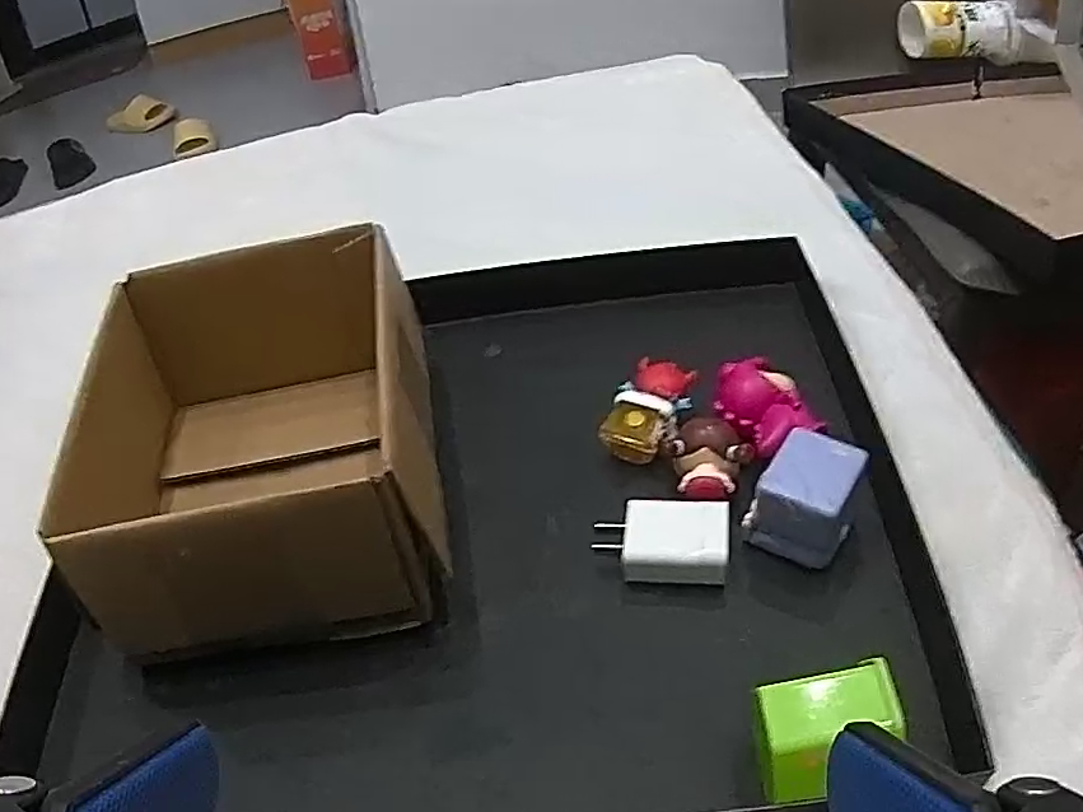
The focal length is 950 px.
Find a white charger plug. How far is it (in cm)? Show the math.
Location: (678, 541)
Endpoints: (659, 581), (662, 499)
Size in pixels = √((662 − 659)² + (581 − 499)²) = 82 px
Actual size ≈ 3.8 cm
Distance = focal length × actual size / size in pixels = 950 × 3.8 / 82 = 44.0 cm
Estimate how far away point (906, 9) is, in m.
0.809
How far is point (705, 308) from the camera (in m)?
0.546
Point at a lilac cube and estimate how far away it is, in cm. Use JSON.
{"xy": [806, 497], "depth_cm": 39.0}
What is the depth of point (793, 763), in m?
0.314
